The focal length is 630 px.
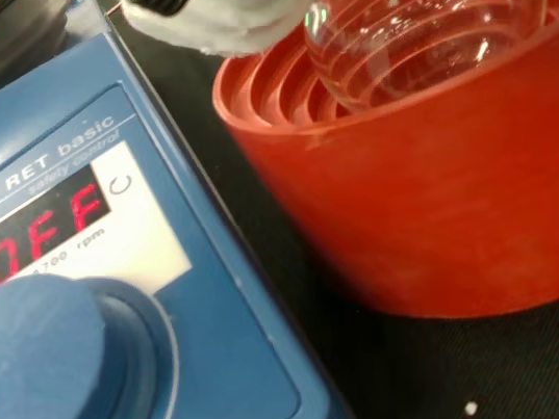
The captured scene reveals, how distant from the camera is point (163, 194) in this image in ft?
0.392

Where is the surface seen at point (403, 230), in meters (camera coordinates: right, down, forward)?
(0.022, 0.004, 0.112)

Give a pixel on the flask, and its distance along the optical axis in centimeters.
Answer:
(428,22), 12.8 centimeters

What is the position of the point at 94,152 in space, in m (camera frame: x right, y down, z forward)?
(-0.039, -0.012, 0.134)

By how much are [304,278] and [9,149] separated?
7.4cm

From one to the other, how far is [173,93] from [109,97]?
0.158 metres

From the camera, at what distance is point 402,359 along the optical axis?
122 millimetres

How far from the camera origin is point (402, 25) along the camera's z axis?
0.129 meters

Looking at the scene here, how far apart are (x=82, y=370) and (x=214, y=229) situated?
0.108ft

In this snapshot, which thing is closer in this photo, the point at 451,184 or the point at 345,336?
the point at 451,184

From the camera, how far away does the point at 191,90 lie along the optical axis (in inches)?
11.46

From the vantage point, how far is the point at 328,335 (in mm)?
135

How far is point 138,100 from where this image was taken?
0.458ft

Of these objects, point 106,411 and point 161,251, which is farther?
point 161,251

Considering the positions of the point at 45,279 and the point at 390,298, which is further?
the point at 390,298

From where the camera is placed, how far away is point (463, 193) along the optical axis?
0.104 m

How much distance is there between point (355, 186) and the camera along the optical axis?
0.109m

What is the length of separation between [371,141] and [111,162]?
0.187 feet
